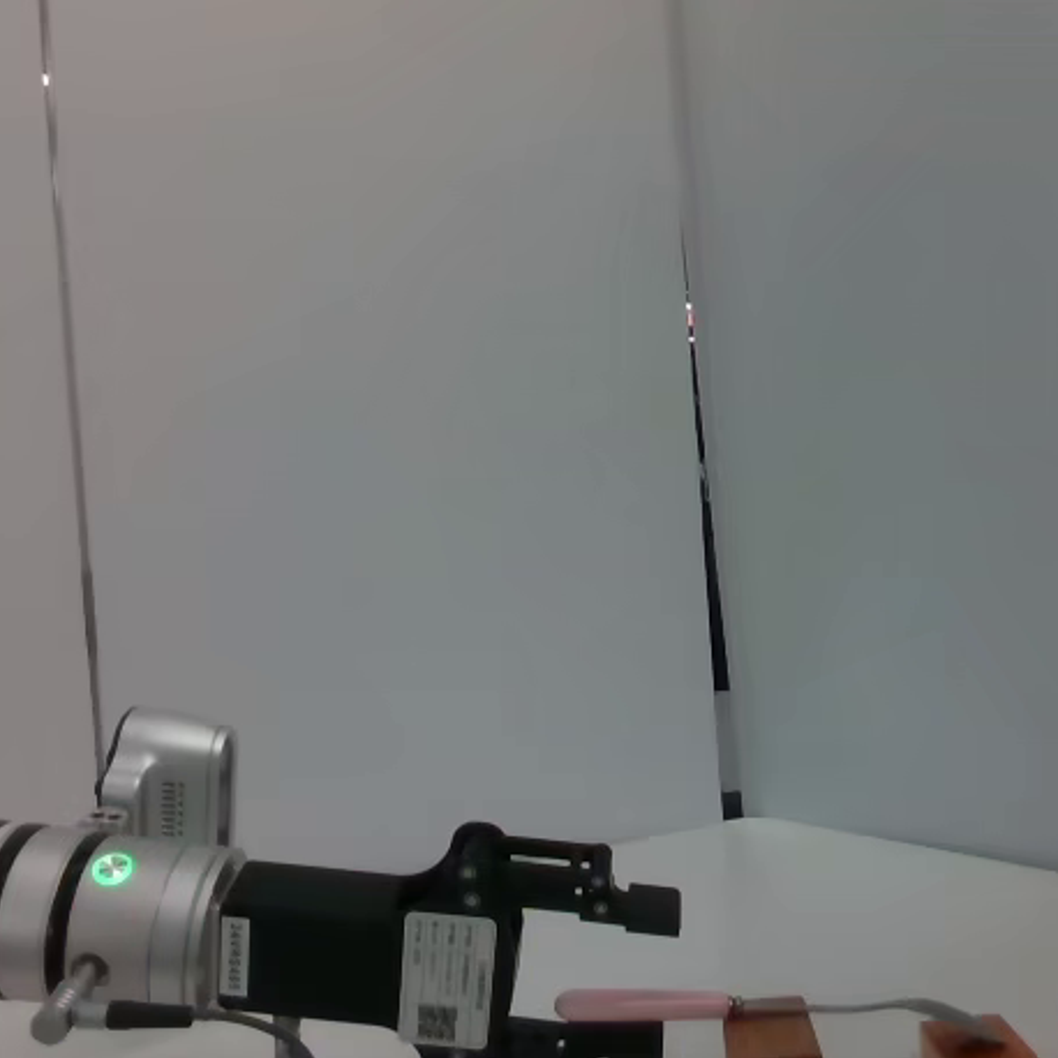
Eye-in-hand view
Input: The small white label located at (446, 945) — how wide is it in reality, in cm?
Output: 2.7 cm
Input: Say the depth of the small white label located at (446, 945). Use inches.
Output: 16.5 in
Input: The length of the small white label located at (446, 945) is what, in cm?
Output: 3.7 cm
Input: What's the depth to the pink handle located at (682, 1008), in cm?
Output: 47.4 cm
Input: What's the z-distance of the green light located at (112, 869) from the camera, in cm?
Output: 42.5 cm
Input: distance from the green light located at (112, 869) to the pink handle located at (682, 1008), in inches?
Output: 7.4 in
